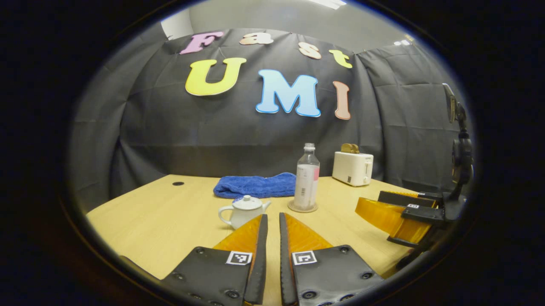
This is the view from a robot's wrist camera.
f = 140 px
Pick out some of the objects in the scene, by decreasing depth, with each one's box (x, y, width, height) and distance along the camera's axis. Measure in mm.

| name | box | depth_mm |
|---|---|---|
| blue letter M | [256, 69, 65, 48] | 708 |
| yellow letter U | [186, 57, 61, 39] | 578 |
| white toaster | [333, 151, 40, 35] | 549 |
| blue towel | [214, 173, 82, 26] | 530 |
| clear plastic bottle | [290, 143, 30, 69] | 342 |
| white teapot | [218, 195, 53, 35] | 230 |

